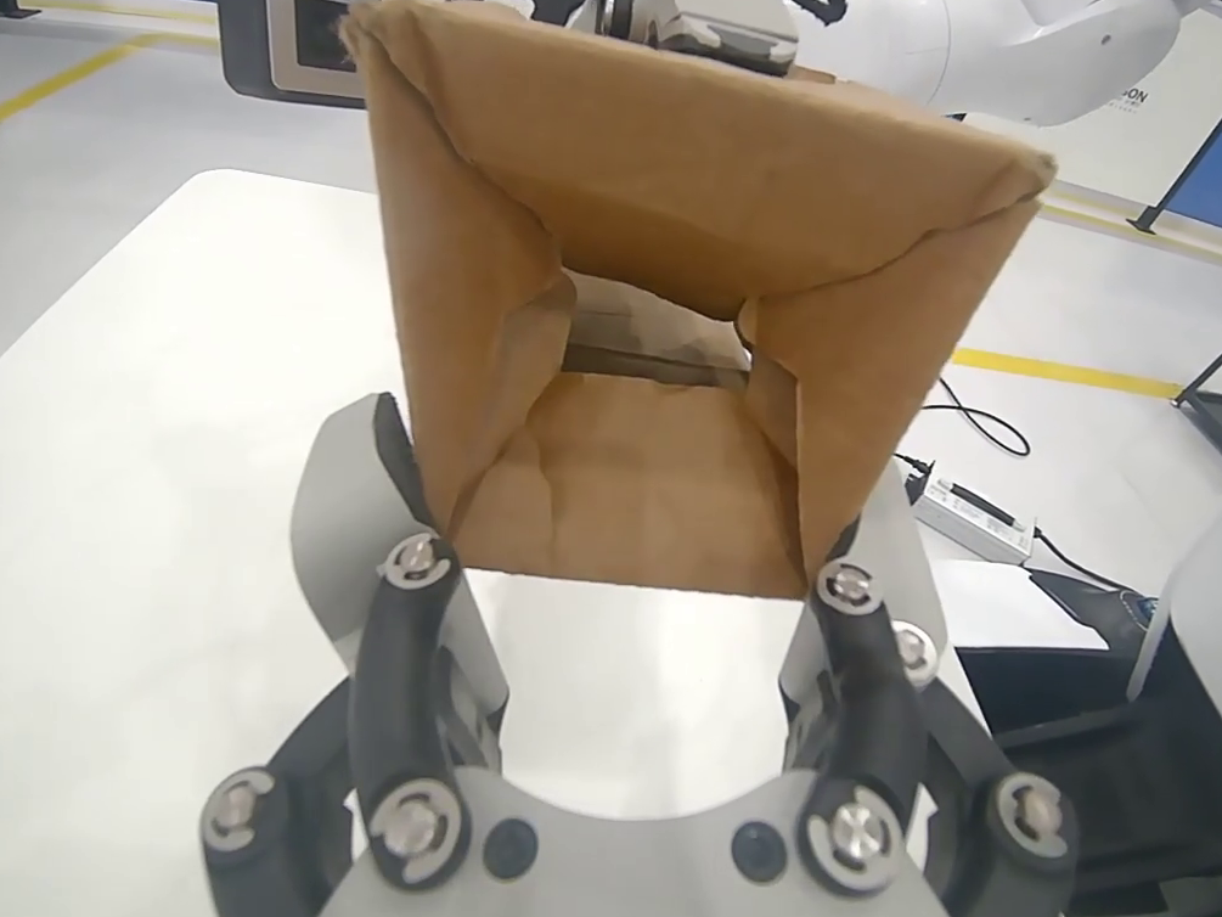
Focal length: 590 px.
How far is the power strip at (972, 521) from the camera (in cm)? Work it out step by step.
Real span ≈ 25.0 cm
Endpoints: (920, 495), (1031, 551)
Span in the image = √((1031 - 920)² + (551 - 495)²) = 124 px
Distance = focal length × real span / span in the image = 590 × 25.0 / 124 = 119.0 cm
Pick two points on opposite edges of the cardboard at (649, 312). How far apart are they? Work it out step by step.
Real span ≈ 7.9 cm
Endpoints: (589, 579), (707, 61)
Span in the image = √((707 - 589)² + (579 - 61)²) = 531 px
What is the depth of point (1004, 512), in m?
1.250
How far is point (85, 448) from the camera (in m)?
0.305
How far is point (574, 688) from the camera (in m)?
0.284
